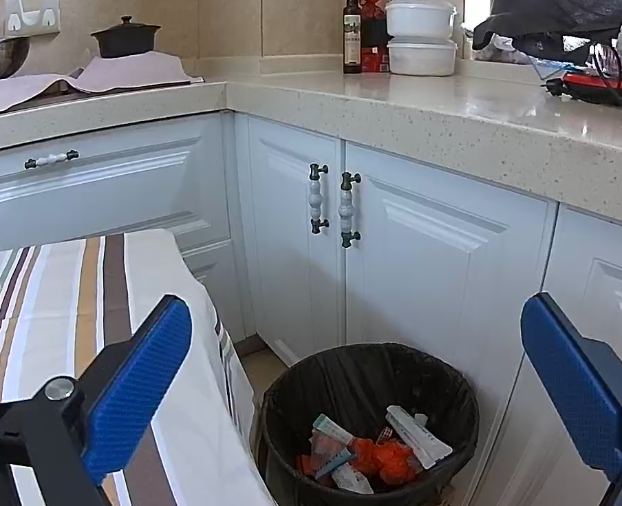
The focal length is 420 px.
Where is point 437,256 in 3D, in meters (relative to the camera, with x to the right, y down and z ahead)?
(0.160, 0.007, 0.527)

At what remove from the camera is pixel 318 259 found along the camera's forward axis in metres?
0.775

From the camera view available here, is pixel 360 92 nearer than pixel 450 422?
No

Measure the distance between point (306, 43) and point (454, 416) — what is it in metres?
0.923

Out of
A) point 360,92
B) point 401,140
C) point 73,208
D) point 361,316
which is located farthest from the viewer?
point 73,208

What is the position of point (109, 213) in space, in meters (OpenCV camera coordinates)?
(-0.435, -0.069, 0.837)

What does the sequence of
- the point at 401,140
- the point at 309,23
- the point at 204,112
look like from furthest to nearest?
the point at 309,23
the point at 204,112
the point at 401,140

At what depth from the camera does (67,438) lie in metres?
0.063

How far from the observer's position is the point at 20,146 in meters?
0.670

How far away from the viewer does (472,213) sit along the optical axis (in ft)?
1.500

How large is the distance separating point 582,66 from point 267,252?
0.817 metres

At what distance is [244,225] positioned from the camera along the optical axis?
1.022m

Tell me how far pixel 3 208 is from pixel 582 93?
110.1cm

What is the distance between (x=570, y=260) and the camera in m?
0.368

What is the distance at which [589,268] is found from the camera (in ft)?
1.150

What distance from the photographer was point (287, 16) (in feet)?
3.098

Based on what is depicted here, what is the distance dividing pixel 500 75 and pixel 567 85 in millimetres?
342

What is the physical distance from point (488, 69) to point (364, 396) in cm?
81.3

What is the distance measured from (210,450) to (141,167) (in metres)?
0.712

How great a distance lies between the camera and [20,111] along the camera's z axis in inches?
25.11

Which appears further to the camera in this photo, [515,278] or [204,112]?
[204,112]

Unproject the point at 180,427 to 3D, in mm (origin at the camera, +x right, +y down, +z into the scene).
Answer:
(-98, 131, 286)

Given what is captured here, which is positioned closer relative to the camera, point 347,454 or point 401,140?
point 401,140
